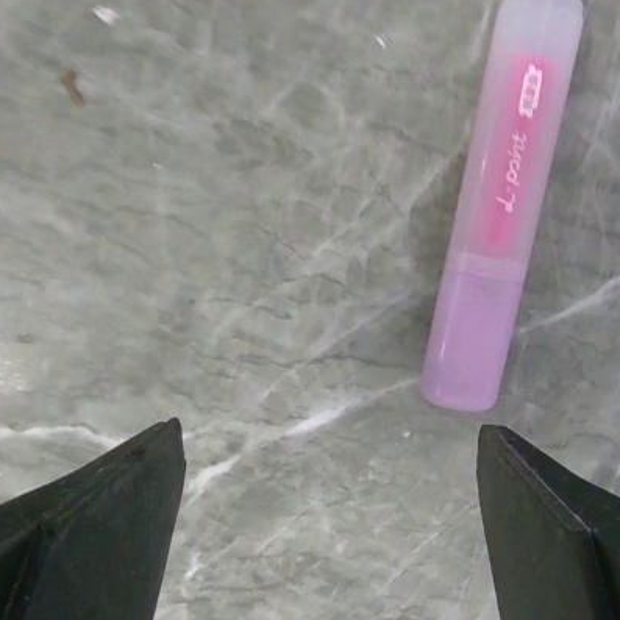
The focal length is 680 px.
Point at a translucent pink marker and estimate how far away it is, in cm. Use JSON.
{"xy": [541, 14], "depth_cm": 18.1}
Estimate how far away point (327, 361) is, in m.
0.21
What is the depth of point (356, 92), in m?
0.19
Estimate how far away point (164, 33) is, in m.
0.19
